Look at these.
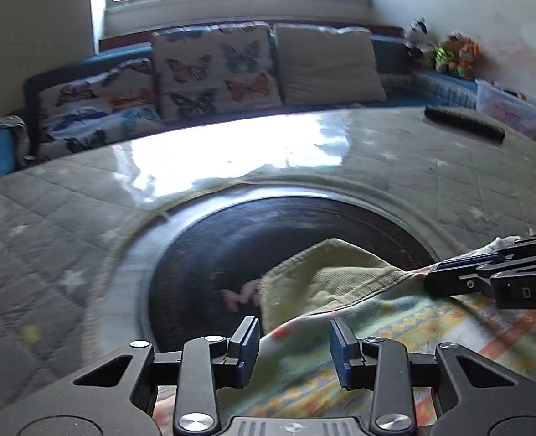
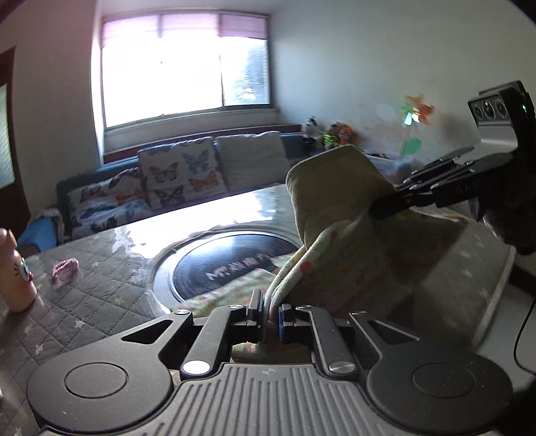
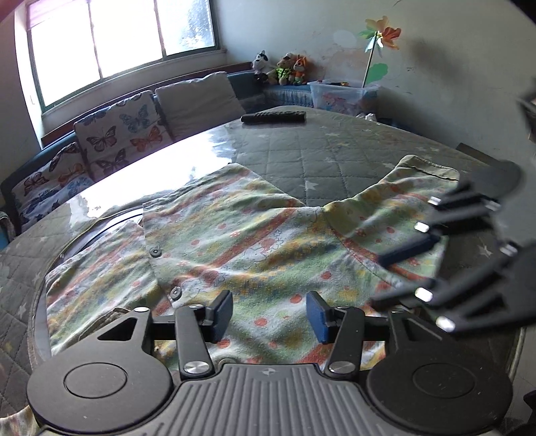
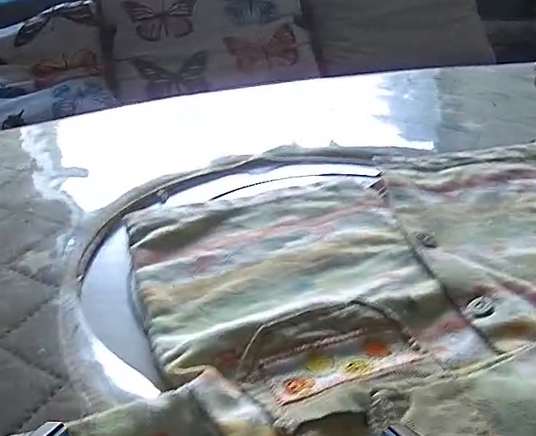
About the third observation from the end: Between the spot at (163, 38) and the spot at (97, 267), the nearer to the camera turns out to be the spot at (97, 267).
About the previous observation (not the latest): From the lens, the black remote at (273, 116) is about 22.4 inches away.
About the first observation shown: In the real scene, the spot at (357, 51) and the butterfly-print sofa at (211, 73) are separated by 32.7 inches, point to point.
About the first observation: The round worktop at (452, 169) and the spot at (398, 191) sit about 4.6 inches from each other.
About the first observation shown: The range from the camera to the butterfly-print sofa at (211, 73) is 61.1 inches.
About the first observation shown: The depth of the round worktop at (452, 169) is 15.5 inches.
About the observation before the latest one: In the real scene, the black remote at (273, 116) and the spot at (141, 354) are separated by 23.9 inches, point to point.
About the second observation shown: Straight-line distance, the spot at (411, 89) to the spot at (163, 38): 100.2 inches.
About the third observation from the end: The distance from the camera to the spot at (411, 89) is 55.0 inches.
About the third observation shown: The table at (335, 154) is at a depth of 15.4 inches.
